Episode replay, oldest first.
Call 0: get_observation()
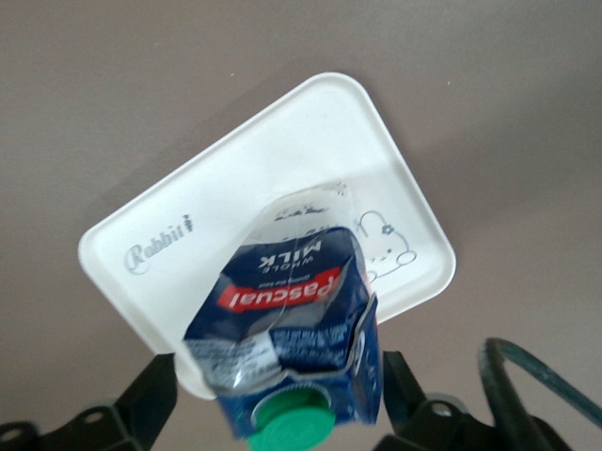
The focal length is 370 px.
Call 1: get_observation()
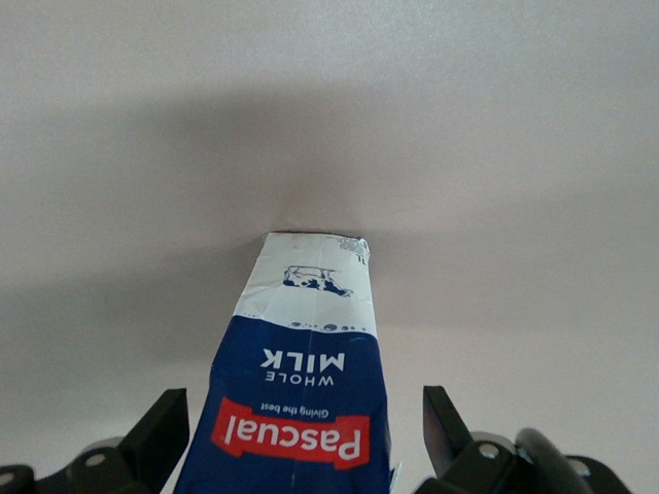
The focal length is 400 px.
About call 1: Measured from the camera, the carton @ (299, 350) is 16.6 cm away.
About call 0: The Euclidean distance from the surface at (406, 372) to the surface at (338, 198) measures 16.3 cm.
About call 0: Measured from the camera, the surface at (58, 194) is 33.4 cm away.
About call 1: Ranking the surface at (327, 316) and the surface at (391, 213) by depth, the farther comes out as the surface at (391, 213).
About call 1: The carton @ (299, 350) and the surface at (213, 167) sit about 15.2 cm from each other.
